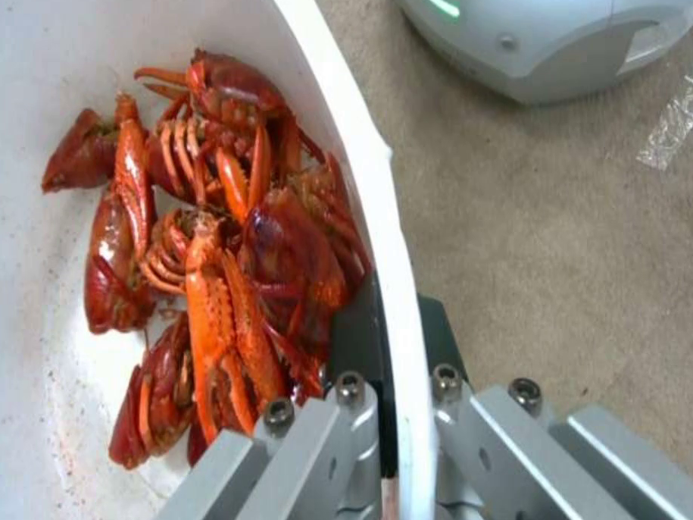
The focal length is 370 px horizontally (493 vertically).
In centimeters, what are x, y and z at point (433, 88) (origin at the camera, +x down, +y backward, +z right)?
(-25.3, -72.8, 17.2)

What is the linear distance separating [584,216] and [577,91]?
6.17 inches

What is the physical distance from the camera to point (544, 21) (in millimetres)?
489

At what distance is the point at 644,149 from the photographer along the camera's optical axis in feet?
1.982

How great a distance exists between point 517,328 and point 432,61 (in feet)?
1.362

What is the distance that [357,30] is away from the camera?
0.785 meters

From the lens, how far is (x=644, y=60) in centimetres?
53.8

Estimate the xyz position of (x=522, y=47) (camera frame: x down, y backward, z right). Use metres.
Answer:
(-0.227, -0.523, 0.252)

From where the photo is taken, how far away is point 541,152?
0.656m

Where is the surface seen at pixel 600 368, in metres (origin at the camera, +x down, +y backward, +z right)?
(0.135, -0.607, 0.423)

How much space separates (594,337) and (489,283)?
7.05 inches

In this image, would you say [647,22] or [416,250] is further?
[416,250]

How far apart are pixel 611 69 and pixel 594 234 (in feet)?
0.648

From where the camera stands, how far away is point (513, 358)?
65.3 cm

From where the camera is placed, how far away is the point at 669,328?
1.896 ft

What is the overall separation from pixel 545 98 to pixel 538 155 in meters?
0.077

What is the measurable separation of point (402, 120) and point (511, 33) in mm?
262

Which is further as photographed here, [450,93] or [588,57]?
[450,93]

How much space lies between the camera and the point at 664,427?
0.575 m

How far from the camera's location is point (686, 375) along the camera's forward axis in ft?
1.865
